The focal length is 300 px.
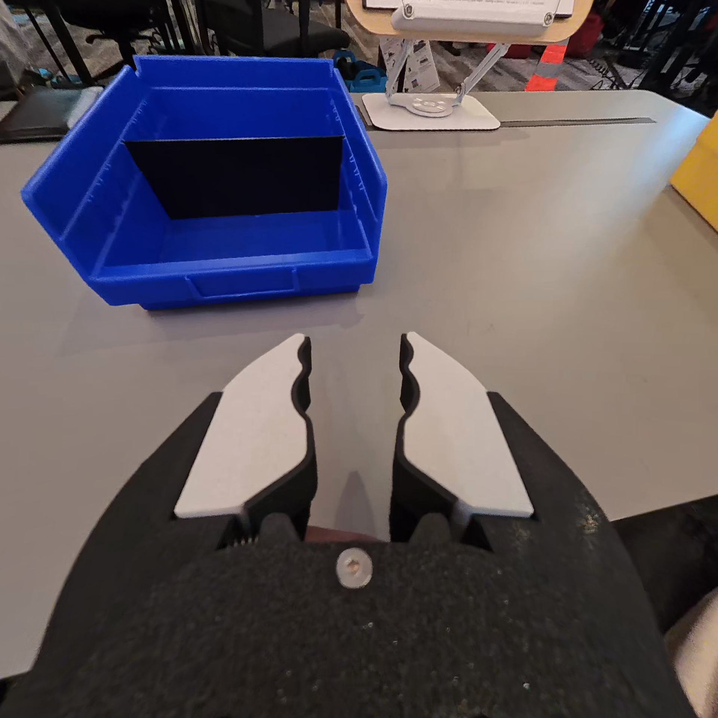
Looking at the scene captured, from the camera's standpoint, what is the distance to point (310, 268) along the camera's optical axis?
229 millimetres

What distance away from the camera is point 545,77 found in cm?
154.9

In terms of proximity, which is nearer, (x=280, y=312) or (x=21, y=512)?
(x=21, y=512)

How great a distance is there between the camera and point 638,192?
0.415 meters

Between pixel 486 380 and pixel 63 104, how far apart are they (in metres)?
0.725

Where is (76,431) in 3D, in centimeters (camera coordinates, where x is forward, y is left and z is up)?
(19.9, 18.6, -4.8)

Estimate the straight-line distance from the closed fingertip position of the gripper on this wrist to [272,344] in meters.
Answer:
0.124

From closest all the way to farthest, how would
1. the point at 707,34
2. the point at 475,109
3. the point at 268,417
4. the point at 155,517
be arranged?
1. the point at 155,517
2. the point at 268,417
3. the point at 475,109
4. the point at 707,34

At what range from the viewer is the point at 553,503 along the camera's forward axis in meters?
0.062

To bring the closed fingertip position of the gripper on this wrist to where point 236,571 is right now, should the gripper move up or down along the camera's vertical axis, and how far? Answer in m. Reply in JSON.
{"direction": "down", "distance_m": 0.044}

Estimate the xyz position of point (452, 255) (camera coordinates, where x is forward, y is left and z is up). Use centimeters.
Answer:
(32.0, -9.9, 11.0)

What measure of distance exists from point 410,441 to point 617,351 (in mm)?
277

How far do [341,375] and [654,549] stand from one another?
0.279 meters

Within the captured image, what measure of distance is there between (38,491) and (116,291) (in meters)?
0.134

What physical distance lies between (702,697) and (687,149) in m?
0.734

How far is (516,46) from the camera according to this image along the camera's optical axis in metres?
3.266

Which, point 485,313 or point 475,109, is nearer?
point 485,313

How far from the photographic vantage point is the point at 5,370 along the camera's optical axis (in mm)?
221

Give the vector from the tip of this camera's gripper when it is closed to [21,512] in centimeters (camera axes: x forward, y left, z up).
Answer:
(2.8, 19.1, -9.7)

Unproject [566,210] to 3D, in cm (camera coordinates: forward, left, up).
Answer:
(38.1, -26.3, 18.8)

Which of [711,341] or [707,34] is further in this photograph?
[707,34]

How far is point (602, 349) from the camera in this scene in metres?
0.258

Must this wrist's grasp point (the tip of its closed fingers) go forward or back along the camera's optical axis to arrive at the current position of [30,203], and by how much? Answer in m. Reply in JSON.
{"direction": "forward", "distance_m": 0.029}

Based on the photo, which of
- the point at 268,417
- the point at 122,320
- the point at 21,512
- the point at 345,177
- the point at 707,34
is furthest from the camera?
the point at 707,34

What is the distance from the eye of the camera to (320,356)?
242 mm

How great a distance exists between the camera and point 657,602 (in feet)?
0.706

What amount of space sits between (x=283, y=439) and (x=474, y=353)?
210 millimetres
